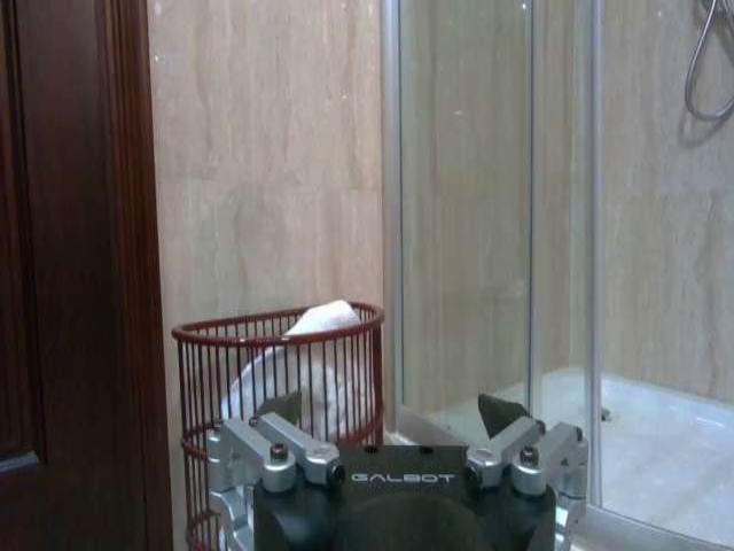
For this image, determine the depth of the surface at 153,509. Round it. about 66 centimetres
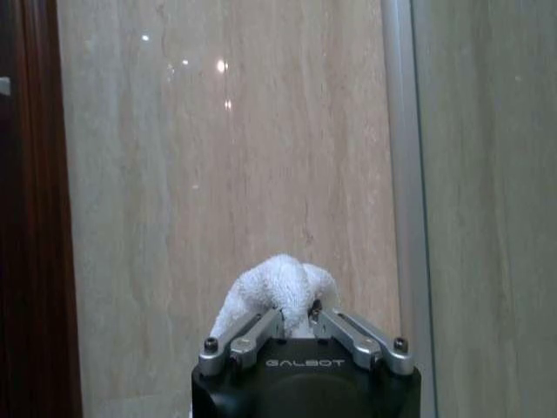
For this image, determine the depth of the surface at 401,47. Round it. about 42 centimetres
